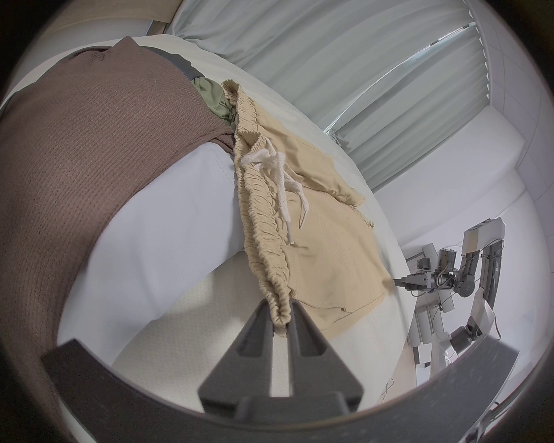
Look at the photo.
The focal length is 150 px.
Tell me if the point at [338, 200] is beyond 80 centimetres from the camera. Yes or no? No.
How far back from the lens is the point at [324, 105]? I need it in centimeters. Round it. Reply in plain English. The depth of the point at [324, 105] is 100 centimetres.
Depth reading at the point at [200, 311]? I need it in centimeters. Round it. Reply in plain English. The distance from the camera to the point at [200, 311] is 8 centimetres.
Check which of the point at [176, 256] and the point at [336, 206] is farther from the camera. Reply in plain English. Between the point at [176, 256] and the point at [336, 206], the more distant from the lens is the point at [336, 206].
what is distance of the point at [338, 125] to the camera
I need it in centimeters. Round it. Reply in plain English. From the lens, the point at [338, 125] is about 117 centimetres away.
Looking at this photo, what's the depth of the point at [248, 139]? I need it in centimeters. Round it. Reply in plain English. From where the picture was taken, the point at [248, 139] is about 15 centimetres away.
How distant is the point at [338, 125] from the point at [336, 206]? I need it in centimeters. Round it. Reply in plain English. A straight line from the point at [336, 206] to the point at [338, 125] would be 131 centimetres long.
